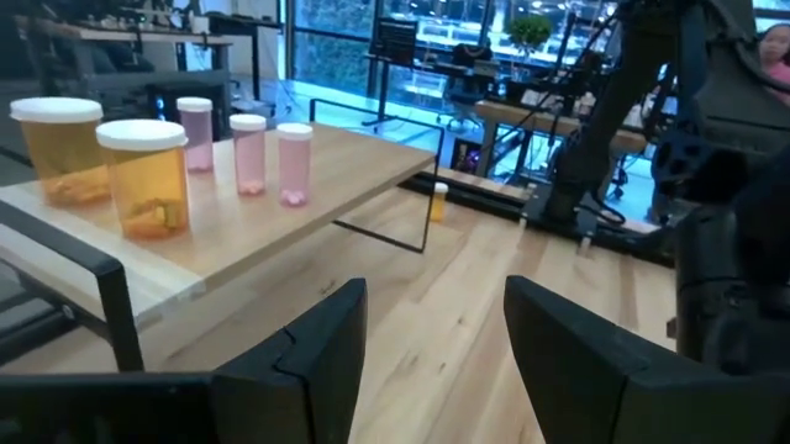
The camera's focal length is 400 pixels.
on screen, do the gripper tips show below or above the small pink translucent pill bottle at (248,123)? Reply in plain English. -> In the picture, the gripper tips are below the small pink translucent pill bottle at (248,123).
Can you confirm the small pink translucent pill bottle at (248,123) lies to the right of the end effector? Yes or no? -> No.
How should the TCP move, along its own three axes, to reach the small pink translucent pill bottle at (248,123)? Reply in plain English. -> The TCP reaches the small pink translucent pill bottle at (248,123) after a tool-frame translation of 4.9 inches left, 1.0 inches up and 8.4 inches forward.
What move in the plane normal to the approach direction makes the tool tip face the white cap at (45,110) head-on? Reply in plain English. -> In its own frame, the gripper should go toward the white cap at (45,110) by 9.0 inches left and 1.5 inches up.
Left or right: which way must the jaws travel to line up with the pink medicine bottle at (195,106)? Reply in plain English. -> Horizontally, the pink medicine bottle at (195,106) is offset from the gripper to the left.
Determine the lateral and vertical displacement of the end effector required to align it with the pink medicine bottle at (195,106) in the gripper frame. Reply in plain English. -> In gripper coordinates, pointing the fingers straight at the pink medicine bottle at (195,106) calls for a shift of 7.1 inches left and 1.4 inches up.
